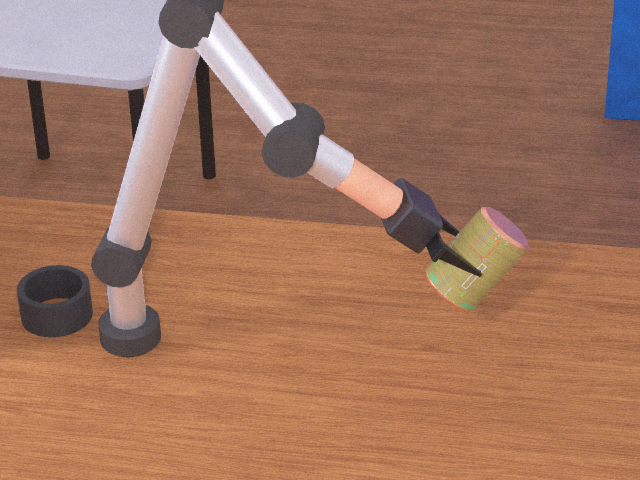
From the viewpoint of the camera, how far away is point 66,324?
223.6cm

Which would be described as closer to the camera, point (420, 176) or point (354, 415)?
point (354, 415)

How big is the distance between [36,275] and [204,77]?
133.9cm

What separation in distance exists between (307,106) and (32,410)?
1.726 ft

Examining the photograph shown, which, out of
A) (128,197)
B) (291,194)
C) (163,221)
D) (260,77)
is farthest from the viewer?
(291,194)

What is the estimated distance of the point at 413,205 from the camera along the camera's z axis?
1969 millimetres

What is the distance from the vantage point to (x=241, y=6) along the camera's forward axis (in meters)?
4.358

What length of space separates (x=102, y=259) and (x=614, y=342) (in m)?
0.659

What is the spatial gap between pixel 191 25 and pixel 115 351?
0.490 metres

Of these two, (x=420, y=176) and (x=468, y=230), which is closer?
(x=468, y=230)

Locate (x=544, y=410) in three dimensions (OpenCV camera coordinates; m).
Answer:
(0.274, 0.208, 2.101)

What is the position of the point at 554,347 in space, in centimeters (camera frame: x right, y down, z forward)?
(30.0, 13.7, 220.2)

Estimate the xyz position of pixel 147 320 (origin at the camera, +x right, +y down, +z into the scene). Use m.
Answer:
(-0.221, 0.103, 2.210)

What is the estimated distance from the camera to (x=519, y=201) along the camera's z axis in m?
3.598

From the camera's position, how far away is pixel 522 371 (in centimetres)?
216.4

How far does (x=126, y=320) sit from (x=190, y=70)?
38.0 cm

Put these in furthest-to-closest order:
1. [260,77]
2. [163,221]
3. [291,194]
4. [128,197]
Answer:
[291,194], [163,221], [128,197], [260,77]

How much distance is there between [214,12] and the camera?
1925 mm

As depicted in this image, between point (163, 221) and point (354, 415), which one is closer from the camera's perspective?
point (354, 415)

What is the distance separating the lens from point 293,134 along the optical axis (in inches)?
74.67

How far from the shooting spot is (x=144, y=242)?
215.3cm

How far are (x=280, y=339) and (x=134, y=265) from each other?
0.751 feet

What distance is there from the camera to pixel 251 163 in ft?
12.283
